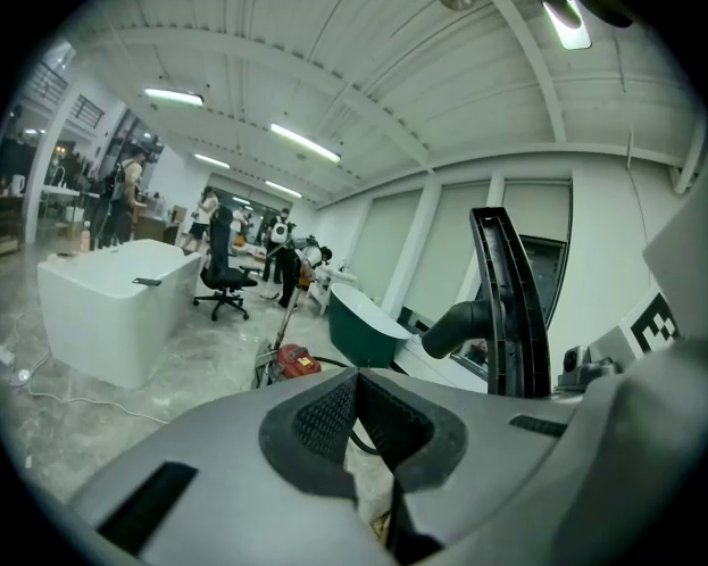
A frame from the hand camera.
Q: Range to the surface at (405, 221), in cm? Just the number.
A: 261.6
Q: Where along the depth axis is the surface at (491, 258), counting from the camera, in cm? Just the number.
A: 14.9
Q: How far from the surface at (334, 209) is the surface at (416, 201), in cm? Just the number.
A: 297.3
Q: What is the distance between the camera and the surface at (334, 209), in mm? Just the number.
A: 4872
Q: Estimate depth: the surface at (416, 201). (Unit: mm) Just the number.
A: 2514
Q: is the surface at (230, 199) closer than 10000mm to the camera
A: yes
